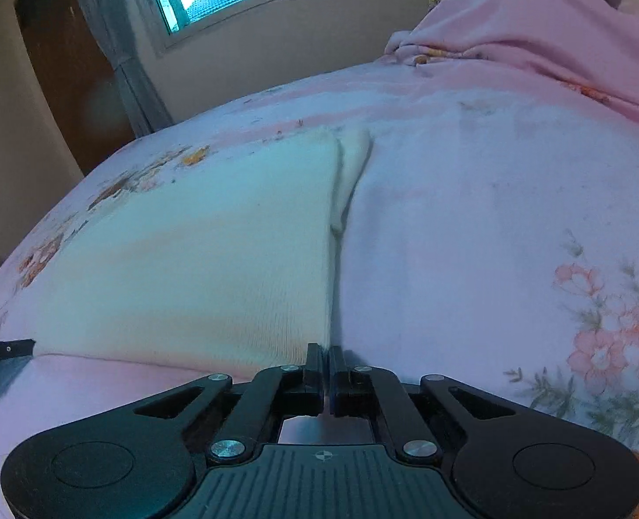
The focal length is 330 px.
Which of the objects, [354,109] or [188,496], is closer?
[188,496]

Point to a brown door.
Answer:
[70, 73]

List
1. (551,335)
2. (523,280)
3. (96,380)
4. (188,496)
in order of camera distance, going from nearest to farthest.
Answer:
(188,496) → (551,335) → (523,280) → (96,380)

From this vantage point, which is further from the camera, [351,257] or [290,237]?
[290,237]

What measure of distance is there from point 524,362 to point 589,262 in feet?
0.266

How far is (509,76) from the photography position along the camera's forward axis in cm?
35.6

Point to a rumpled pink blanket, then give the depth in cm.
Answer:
(521, 46), 33.7 cm

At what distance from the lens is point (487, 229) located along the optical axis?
0.180 meters

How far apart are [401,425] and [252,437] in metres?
0.032

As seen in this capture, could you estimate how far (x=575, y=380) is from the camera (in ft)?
0.323

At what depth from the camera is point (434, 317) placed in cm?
14.6

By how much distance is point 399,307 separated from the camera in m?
0.157

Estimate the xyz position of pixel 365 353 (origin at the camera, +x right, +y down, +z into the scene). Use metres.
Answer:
(0.021, 0.042, 0.142)

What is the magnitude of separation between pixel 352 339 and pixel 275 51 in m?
1.766

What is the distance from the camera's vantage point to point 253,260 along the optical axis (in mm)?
217

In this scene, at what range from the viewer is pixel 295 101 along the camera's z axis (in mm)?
619

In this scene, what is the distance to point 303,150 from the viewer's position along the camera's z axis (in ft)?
1.125

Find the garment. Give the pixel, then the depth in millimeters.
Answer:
(352, 165), 285 millimeters

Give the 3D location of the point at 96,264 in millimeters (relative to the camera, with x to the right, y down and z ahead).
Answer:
(-253, 3, 308)

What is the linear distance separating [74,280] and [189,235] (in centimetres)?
17.9
